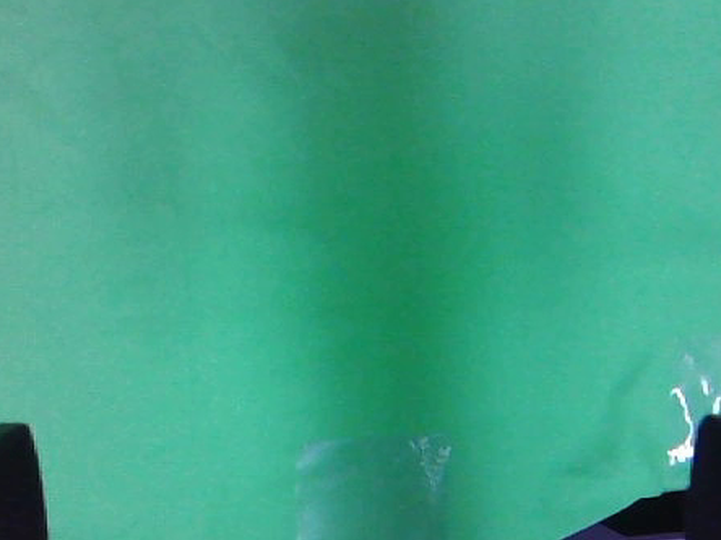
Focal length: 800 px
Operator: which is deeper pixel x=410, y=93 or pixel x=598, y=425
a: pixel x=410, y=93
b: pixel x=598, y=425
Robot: b
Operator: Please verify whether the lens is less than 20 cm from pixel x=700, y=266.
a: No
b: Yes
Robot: a
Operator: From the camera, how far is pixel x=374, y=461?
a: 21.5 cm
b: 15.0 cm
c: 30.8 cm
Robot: c
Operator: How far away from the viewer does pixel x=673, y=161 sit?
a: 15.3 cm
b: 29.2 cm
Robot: b
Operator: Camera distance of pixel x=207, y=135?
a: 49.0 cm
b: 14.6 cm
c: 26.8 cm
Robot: c
